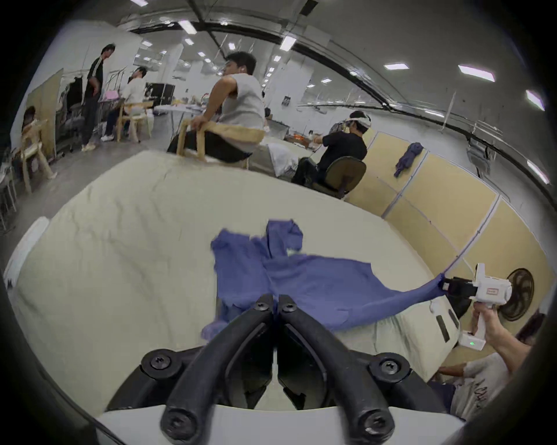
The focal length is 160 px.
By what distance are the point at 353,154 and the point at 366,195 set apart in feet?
2.931

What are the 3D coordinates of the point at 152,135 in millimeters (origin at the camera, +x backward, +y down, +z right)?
(-2265, -1705, -2424)

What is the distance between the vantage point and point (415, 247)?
1.264 metres

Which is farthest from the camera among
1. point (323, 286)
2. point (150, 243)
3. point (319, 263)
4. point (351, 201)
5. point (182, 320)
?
point (351, 201)

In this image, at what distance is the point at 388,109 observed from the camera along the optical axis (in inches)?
195.10

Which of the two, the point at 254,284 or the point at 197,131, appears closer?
the point at 254,284

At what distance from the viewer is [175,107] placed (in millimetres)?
972

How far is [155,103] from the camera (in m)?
3.440

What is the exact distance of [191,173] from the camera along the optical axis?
66.0 centimetres

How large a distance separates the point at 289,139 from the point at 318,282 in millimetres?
6429

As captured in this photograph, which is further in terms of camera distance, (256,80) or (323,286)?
(256,80)

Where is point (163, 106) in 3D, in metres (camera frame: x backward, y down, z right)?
(-0.930, -0.985, -0.970)

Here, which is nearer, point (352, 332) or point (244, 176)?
point (352, 332)

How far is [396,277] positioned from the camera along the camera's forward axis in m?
0.619

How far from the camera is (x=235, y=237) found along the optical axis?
45.3cm

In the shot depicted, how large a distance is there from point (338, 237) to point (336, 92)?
8.227 meters

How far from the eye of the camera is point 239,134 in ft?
2.835

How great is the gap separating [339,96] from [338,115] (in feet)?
15.642

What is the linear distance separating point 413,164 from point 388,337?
1.927m

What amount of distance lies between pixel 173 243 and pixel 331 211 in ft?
2.561

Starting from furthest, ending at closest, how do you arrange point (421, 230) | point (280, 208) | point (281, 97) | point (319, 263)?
point (281, 97), point (421, 230), point (280, 208), point (319, 263)

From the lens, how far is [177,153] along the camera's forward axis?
97.2cm

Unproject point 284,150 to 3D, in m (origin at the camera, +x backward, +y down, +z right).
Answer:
(-1.850, -0.878, 0.069)
